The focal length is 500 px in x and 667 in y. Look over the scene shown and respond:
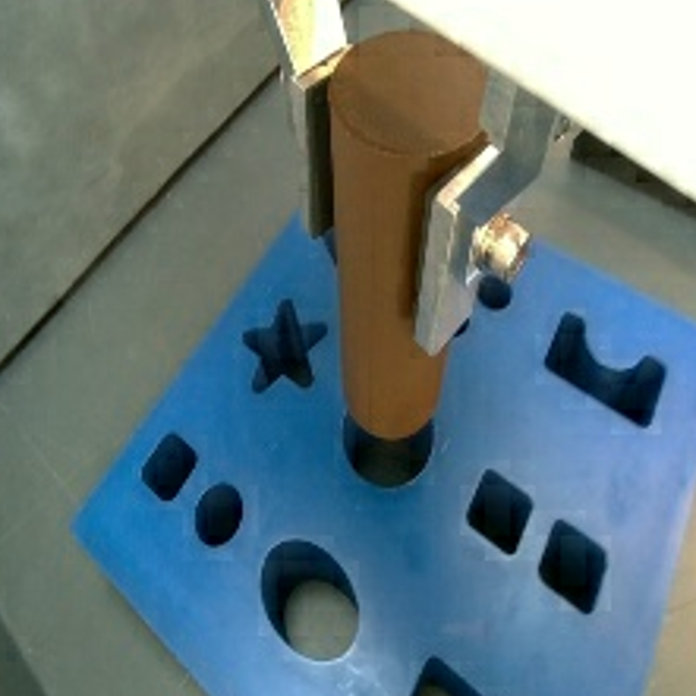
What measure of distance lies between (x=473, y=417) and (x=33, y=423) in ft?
0.90

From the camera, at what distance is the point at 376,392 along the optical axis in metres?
0.18

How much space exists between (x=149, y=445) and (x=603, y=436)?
214 mm

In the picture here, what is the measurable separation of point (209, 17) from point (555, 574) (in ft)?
1.32

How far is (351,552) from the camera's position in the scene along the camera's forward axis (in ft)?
0.69

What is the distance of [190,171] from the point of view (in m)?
0.41

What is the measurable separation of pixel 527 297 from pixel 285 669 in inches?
6.98

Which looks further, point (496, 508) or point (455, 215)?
point (496, 508)

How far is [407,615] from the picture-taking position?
19.6 cm

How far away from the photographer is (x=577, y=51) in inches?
2.67

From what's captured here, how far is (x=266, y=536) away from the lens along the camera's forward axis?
216 millimetres

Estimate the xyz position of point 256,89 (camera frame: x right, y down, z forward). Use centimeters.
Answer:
(-8.2, -17.4, 44.5)

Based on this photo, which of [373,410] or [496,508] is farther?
[496,508]

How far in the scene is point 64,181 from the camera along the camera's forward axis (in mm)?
355

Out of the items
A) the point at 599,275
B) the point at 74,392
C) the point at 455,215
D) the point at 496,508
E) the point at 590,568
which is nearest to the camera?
the point at 455,215

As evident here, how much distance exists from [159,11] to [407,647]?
0.39 metres

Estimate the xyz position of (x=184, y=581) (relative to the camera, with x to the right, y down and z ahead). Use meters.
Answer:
(-0.071, 0.076, 0.211)

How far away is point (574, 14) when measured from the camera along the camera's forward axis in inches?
2.61

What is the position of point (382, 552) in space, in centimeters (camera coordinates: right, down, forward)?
(1.5, 6.5, 20.8)

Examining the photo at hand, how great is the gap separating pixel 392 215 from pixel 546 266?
0.17 m

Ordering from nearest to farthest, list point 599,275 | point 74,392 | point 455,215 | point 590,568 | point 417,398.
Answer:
point 455,215
point 417,398
point 590,568
point 599,275
point 74,392

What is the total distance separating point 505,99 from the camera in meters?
0.10

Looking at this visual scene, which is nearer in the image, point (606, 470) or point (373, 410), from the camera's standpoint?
point (373, 410)
